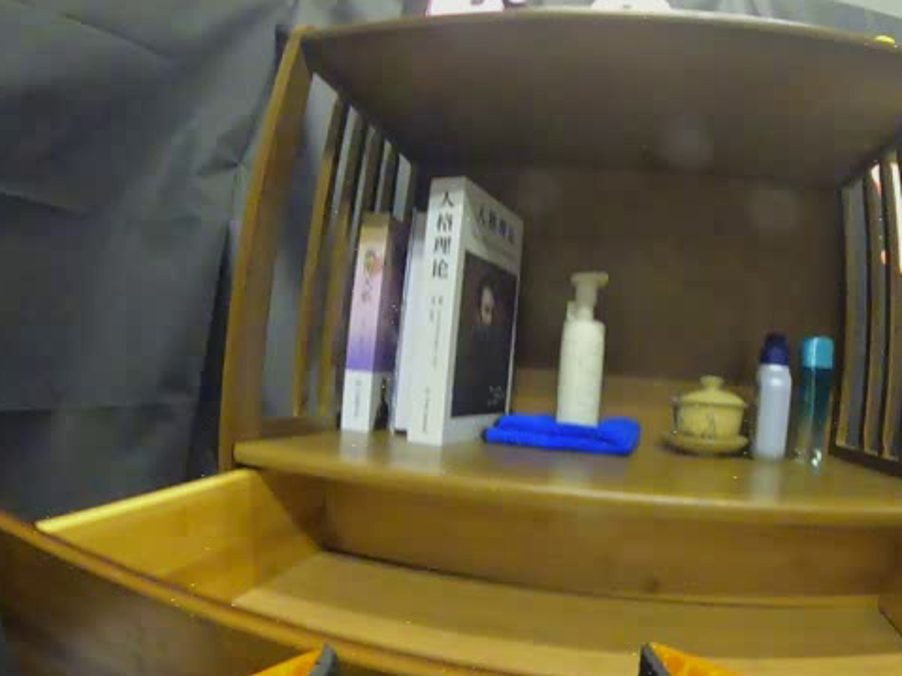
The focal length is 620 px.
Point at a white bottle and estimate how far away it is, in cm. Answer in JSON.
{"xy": [586, 336], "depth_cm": 60.7}
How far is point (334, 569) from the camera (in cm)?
47.0
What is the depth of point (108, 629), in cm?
20.2
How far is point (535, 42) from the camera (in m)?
0.415
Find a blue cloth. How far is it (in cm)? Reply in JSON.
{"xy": [526, 430], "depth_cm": 57.6}
